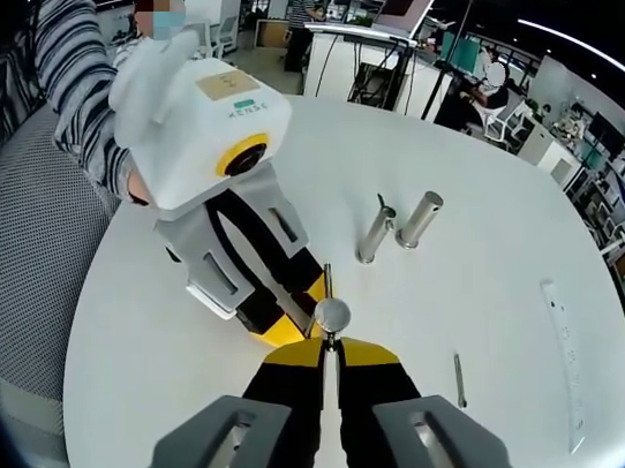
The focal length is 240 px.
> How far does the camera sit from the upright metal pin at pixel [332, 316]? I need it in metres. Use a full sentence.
The range from the camera to the upright metal pin at pixel [332, 316] is 0.125 m.
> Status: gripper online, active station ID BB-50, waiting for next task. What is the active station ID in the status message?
BB-50
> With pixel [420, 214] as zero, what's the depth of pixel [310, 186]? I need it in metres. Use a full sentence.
The camera's distance to pixel [310, 186] is greater than its distance to pixel [420, 214] by 0.068 m.
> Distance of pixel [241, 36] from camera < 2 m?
no
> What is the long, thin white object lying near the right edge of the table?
A white power strip
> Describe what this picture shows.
Two grippers with black and yellow fingers meet around a small metal part over a white table, with metal pins and a white strip on it and an office workspace behind.
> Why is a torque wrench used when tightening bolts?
It lets you tighten a bolt to a set torque, so it is neither too loose nor too tight.
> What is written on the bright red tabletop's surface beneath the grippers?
The tabletop isn't red; it is white.
